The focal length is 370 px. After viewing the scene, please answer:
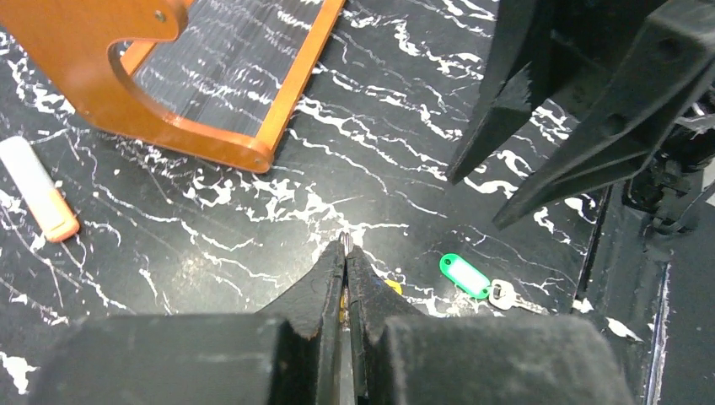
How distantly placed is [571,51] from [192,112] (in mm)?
330

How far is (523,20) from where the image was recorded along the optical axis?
16.1cm

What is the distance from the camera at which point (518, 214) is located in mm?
196

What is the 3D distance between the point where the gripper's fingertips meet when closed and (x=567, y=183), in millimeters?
133

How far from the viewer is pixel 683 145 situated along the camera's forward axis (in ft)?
1.207

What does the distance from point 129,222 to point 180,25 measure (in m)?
0.180

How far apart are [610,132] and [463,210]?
0.651 ft

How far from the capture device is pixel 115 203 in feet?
1.048

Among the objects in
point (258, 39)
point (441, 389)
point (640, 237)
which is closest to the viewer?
point (441, 389)

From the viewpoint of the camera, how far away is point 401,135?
1.250 ft

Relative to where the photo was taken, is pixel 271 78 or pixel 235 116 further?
pixel 271 78

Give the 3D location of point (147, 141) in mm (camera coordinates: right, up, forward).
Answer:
(-195, 62, 347)

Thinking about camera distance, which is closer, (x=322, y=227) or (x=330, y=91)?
(x=322, y=227)

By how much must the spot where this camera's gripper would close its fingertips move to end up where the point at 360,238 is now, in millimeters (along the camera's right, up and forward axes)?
(11, -11, 175)

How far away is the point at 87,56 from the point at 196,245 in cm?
16.1

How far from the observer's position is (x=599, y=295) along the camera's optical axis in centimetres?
32.1

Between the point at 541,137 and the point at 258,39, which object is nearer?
the point at 541,137

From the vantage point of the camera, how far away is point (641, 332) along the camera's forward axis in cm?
30.8

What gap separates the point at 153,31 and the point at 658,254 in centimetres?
46.0

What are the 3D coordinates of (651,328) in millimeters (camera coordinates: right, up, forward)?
(259, -106, 311)

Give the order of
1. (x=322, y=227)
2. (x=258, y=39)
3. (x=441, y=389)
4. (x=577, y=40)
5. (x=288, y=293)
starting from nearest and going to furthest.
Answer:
(x=441, y=389), (x=288, y=293), (x=577, y=40), (x=322, y=227), (x=258, y=39)

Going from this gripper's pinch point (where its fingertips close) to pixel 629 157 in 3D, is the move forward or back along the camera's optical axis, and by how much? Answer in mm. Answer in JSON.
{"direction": "forward", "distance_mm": 28}

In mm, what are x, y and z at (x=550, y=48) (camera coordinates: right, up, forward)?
(102, 80, 184)

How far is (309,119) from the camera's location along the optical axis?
14.98 inches

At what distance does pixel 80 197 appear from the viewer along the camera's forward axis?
1.048ft

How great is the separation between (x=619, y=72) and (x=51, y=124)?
44.9cm

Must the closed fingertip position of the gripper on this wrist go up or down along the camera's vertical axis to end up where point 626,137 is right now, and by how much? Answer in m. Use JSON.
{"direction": "up", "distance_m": 0.051}
